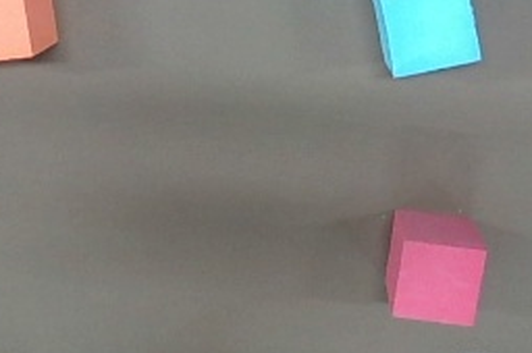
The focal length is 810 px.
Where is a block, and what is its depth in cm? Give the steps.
Pixel: (422, 9)
Edge pixels: (378, 31), (472, 13)
Size in pixels = √((472 − 378)² + (31 − 13)²) = 96 px
True size ≈ 6.2 cm
Distance from the camera = focal length × true size / size in pixels = 810 × 6.2 / 96 = 52.3 cm
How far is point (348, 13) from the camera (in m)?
0.59
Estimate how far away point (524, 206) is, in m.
0.61
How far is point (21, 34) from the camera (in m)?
0.54
